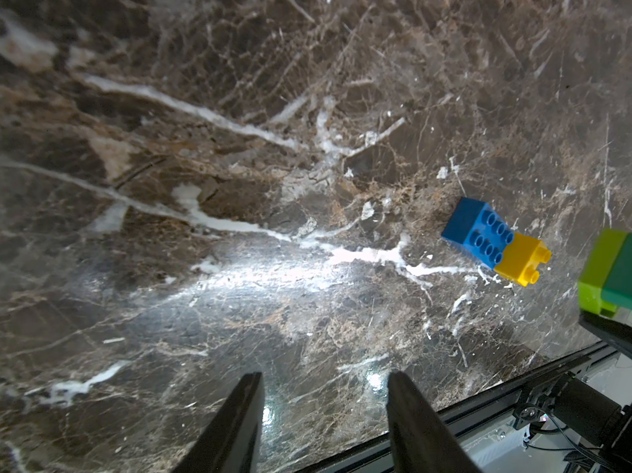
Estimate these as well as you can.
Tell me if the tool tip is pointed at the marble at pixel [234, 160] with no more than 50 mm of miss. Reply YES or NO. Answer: NO
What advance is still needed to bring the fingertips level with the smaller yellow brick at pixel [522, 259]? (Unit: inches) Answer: 4.2 in along the approach axis.
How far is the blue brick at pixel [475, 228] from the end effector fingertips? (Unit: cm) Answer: roughly 15.0 cm
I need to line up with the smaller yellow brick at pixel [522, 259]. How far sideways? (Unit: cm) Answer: My estimate is 14.7 cm right.
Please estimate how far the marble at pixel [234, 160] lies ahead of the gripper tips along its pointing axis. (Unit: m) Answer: Close to 0.060 m.
